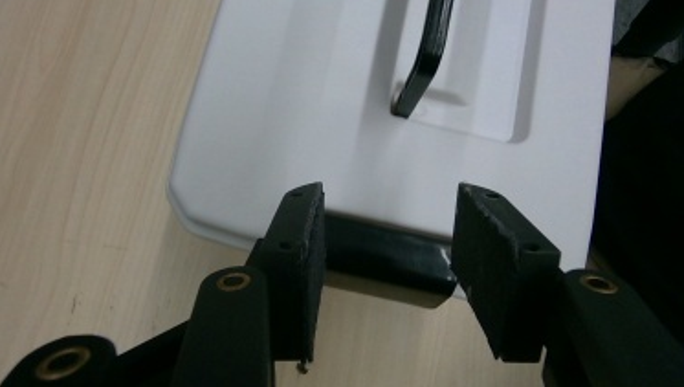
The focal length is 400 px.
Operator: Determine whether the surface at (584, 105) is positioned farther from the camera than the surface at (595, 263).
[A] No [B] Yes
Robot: [A]
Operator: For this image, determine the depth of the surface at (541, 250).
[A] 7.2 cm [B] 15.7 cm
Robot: [A]
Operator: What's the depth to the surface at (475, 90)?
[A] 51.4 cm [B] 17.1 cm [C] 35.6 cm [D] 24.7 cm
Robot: [B]
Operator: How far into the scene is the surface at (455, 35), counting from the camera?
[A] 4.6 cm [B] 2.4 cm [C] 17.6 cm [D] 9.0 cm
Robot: [C]
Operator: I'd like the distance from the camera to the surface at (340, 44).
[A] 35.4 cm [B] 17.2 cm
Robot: [B]
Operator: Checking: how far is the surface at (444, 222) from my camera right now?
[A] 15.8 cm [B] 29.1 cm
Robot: [A]
